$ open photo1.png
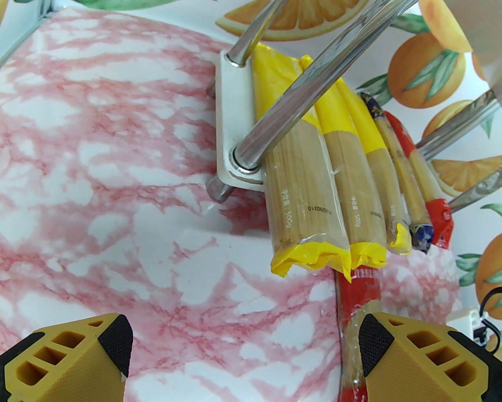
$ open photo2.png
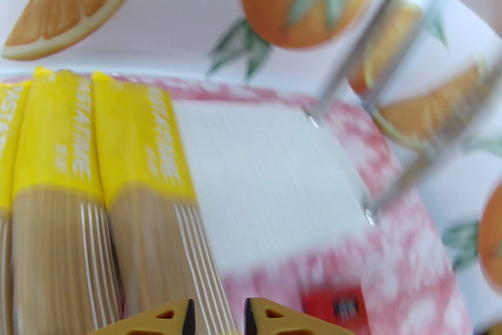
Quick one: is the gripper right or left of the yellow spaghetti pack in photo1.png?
left
